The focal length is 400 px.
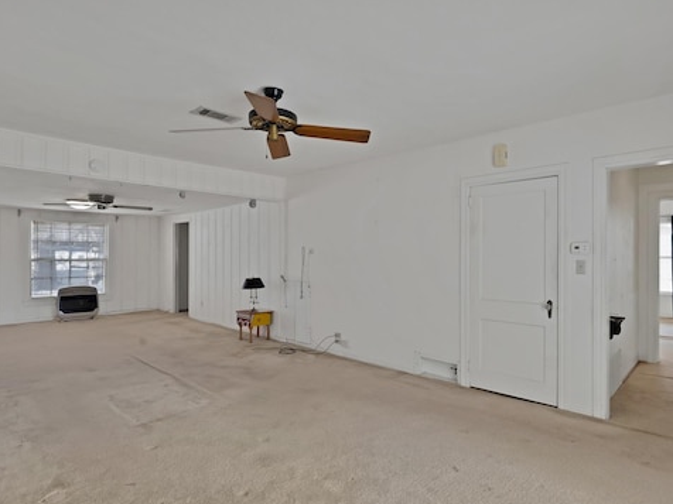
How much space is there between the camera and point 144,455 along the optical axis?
8.89ft

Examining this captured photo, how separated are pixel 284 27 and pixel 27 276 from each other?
29.3ft

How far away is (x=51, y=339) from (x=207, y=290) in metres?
2.68

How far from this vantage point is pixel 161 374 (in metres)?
4.59

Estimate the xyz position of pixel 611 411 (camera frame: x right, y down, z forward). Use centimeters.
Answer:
(240, 139, 332)

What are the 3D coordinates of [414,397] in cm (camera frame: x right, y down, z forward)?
(75, 138, 371)

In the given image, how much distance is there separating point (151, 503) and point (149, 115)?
2889mm

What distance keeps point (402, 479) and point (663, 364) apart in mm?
4461

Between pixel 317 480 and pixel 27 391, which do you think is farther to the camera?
pixel 27 391

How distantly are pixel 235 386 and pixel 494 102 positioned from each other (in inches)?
141

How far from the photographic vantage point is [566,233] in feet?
11.0

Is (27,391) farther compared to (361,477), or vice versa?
(27,391)

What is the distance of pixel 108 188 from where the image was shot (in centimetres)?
584

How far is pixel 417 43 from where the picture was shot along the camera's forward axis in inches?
89.2

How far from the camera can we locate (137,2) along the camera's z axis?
1.97m

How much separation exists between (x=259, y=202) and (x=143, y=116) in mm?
3361

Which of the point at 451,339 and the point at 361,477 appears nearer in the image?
the point at 361,477

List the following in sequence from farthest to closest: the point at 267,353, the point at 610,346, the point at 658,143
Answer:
the point at 267,353 → the point at 610,346 → the point at 658,143

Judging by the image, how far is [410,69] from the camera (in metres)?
2.59

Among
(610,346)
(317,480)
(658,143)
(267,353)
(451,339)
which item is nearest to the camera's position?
(317,480)

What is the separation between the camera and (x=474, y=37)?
86.1 inches

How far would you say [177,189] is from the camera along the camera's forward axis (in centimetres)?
524

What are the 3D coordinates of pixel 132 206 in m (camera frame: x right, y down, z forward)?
(-4.01, -0.88, 8.14)
